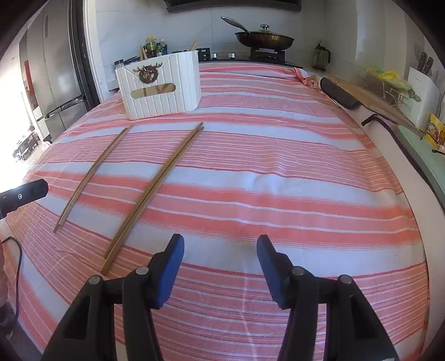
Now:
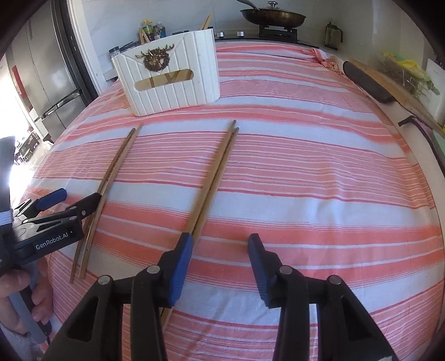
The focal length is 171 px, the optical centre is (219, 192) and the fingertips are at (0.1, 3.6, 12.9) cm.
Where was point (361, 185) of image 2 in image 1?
[306, 167]
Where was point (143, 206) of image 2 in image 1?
[121, 175]
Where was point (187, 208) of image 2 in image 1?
[150, 176]
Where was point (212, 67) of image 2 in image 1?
[191, 83]
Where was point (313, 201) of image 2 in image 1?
[251, 174]
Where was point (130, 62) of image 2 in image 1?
[128, 75]
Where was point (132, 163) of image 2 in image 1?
[120, 150]
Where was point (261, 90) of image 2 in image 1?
[232, 102]
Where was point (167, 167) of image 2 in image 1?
[144, 152]
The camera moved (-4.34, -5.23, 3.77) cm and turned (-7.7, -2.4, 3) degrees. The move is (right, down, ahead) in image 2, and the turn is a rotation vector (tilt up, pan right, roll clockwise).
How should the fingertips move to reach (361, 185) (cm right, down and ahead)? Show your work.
In image 1: (306, 167)
Lens distortion: noticeable, but triangulation still works here
Corrected for the turn = (306, 167) rotated by (7.7, 2.4, -3) degrees = (316, 137)
Parallax in y = 137 - 185 = -48 px
Pixels from centre = 137 - 192 = -55 px
Depth = (focal length × move down - pixels from centre × move ahead) / parallax = (171 × (-5.23) - (-55) × 3.77) / (-48) = (-894.33 - (-207.35)) / (-48) = -686.98 / (-48) = 14.3 cm
Right of the camera ≈ 15.9 cm
Down from the camera ≈ -0.7 cm
Offset = (right, down, depth) - fingertips = (15.9, -0.7, 14.3) - (0.1, 3.6, 12.9) = (15.8, -4.3, 1.4) cm
Is that point where the fingertips would close? no
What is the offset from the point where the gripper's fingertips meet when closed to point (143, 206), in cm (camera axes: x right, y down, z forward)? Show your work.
In image 1: (121, 175)
Lens distortion: noticeable, but triangulation still works here
Corrected for the turn = (121, 175) rotated by (7.7, 2.4, -3) degrees = (127, 157)
Parallax in y = 157 - 206 = -49 px
Pixels from centre = 157 - 192 = -35 px
Depth = (focal length × move down - pixels from centre × move ahead) / parallax = (171 × (-5.23) - (-35) × 3.77) / (-49) = (-894.33 - (-131.95)) / (-49) = -762.38 / (-49) = 15.6 cm
Right of the camera ≈ -7.5 cm
Down from the camera ≈ 1.4 cm
Offset = (right, down, depth) - fingertips = (-7.5, 1.4, 15.6) - (0.1, 3.6, 12.9) = (-7.6, -2.2, 2.7) cm
Is that point where the fingertips would close? no
